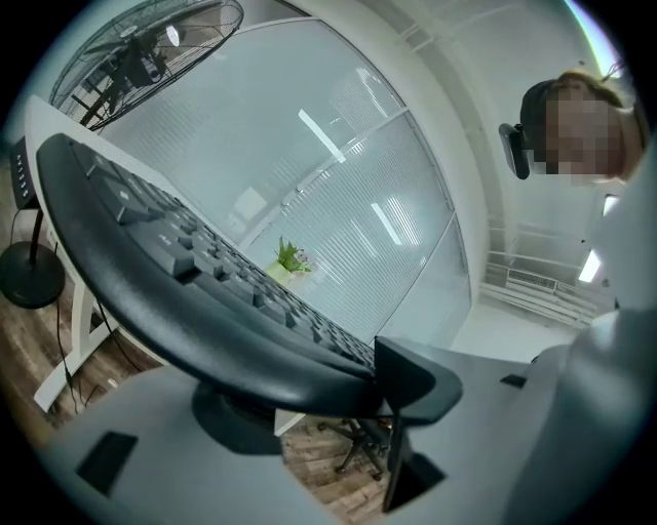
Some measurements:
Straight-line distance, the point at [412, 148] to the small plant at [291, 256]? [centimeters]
120.9
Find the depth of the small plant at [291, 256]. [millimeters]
464
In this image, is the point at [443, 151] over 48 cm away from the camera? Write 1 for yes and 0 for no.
1
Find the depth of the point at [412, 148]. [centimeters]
92.0
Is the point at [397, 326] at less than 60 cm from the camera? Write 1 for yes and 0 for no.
0
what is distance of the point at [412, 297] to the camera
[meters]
1.181
